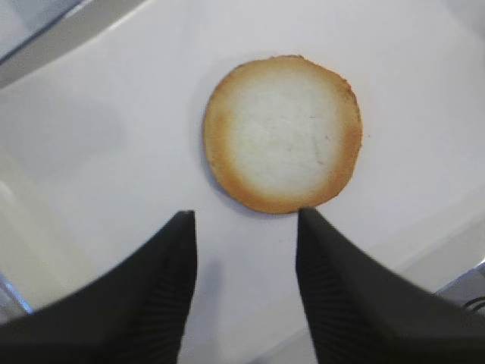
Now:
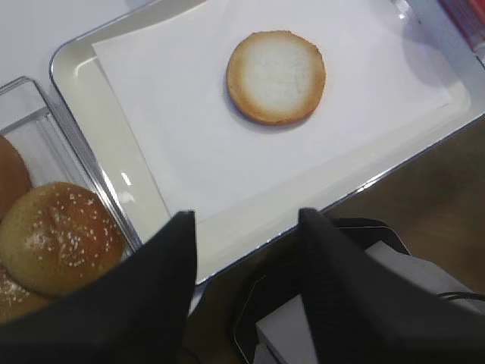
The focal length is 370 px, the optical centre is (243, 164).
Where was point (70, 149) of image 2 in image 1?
out of view
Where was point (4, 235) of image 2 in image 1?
out of view
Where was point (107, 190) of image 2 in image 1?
hidden
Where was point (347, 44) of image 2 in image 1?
[397, 60]
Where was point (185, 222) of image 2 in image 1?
on the gripper
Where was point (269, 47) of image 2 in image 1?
[269, 89]
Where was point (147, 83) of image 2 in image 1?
[77, 157]
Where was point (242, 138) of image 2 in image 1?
[235, 229]
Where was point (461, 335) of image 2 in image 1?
on the gripper
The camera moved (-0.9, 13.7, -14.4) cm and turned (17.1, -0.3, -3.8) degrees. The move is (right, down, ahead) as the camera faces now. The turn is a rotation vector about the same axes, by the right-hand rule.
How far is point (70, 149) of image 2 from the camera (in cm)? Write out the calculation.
In image 1: out of view, so can't triangulate
Depth by eye ≈ 35.4 cm
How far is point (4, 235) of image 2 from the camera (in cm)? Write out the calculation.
In image 1: out of view, so can't triangulate
Depth by eye ≈ 27.3 cm
